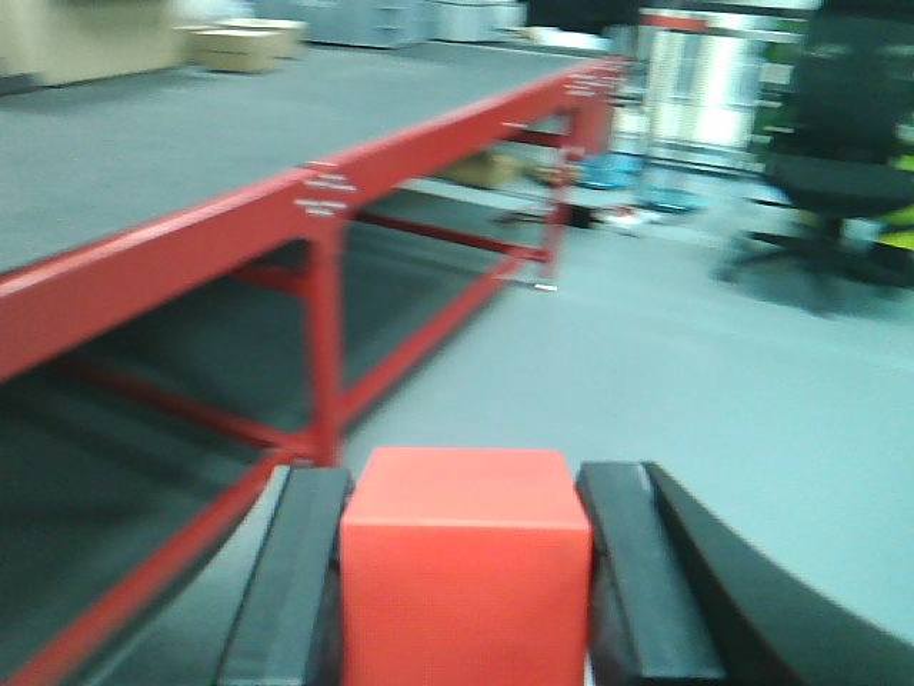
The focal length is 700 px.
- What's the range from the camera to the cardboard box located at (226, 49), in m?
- 1.926m
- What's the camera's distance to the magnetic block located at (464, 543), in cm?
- 9.8cm
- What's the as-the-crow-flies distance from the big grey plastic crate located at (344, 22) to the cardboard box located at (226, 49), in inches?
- 26.7in
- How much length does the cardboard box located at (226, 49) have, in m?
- 0.196m
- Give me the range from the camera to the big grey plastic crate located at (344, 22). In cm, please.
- 248.5cm
